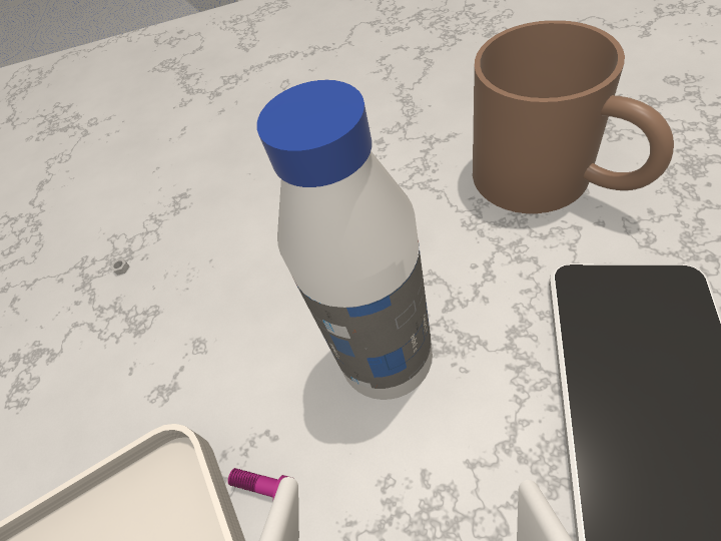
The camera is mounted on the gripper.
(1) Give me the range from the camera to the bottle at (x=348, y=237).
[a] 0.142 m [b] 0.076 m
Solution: [a]
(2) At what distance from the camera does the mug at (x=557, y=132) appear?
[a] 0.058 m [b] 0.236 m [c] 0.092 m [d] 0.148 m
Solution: [b]
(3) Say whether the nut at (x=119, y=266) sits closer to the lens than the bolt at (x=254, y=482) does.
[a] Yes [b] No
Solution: [b]
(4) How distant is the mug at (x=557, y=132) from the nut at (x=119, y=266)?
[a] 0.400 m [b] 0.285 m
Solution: [b]
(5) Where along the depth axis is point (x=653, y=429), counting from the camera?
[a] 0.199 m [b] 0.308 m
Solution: [a]
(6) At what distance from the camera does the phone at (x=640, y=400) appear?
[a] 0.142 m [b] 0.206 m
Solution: [b]
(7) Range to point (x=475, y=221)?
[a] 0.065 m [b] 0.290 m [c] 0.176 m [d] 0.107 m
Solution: [b]
